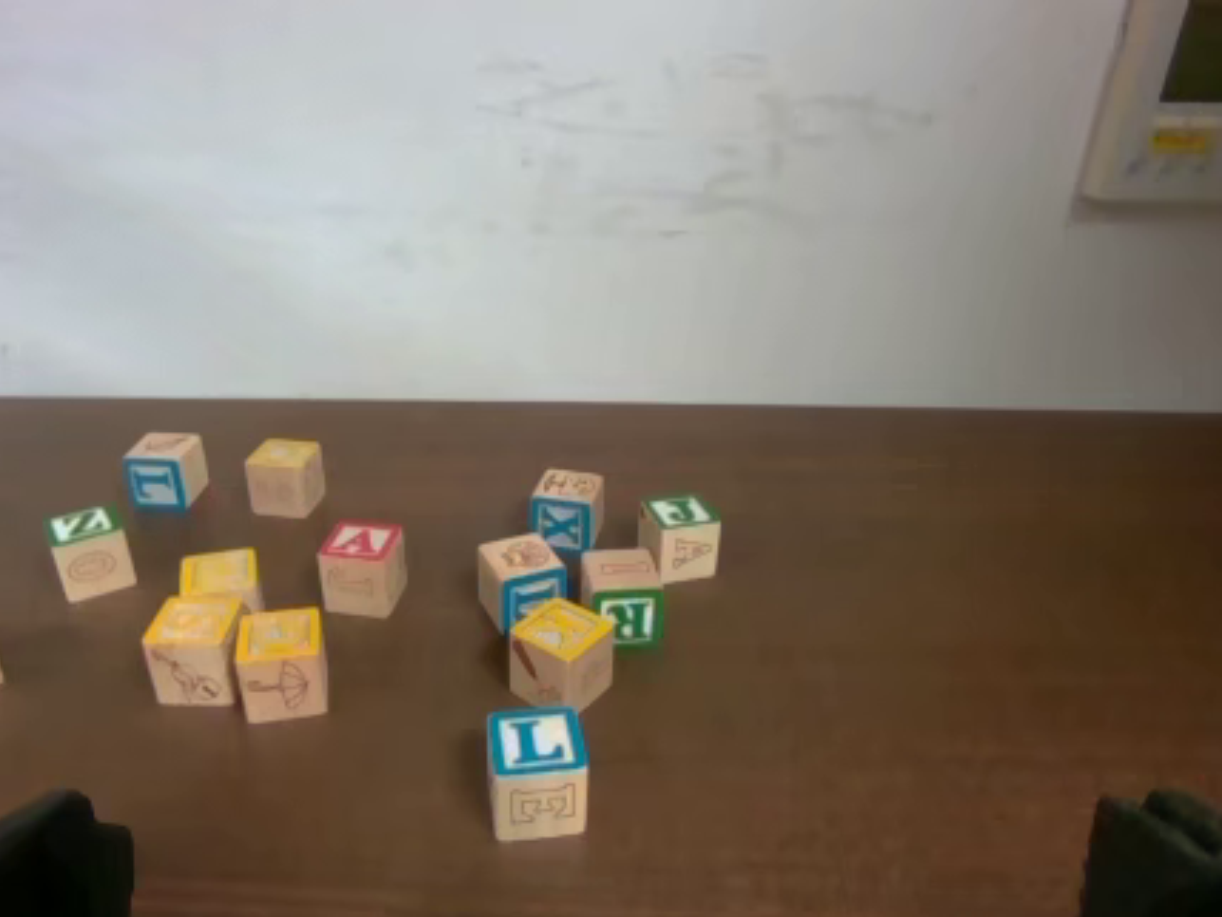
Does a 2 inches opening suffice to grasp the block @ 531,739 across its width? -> Yes.
